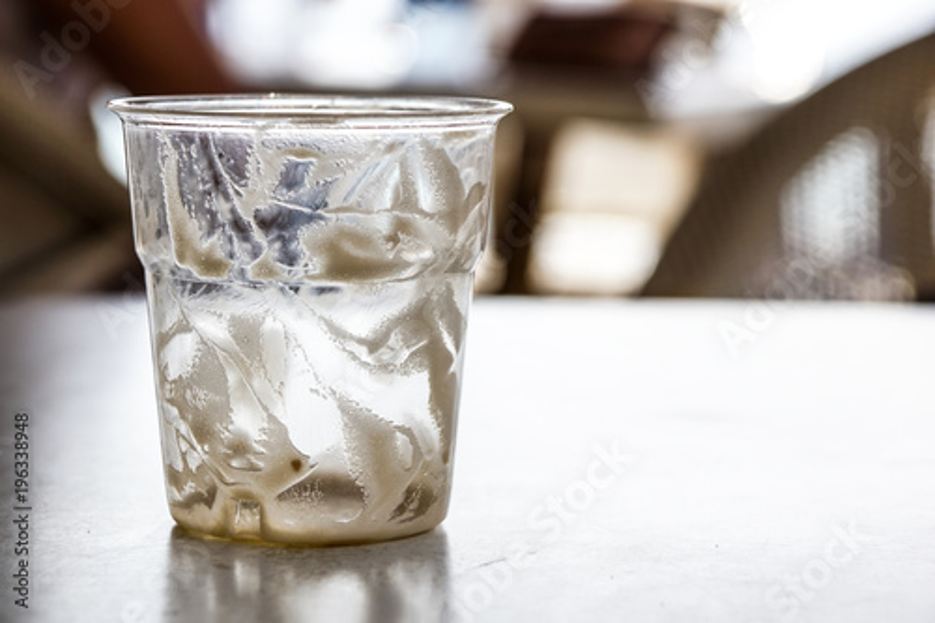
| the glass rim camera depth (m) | 0.430 |
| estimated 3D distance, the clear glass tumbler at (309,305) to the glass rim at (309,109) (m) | 0.054 |
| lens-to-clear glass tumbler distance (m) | 0.394 |
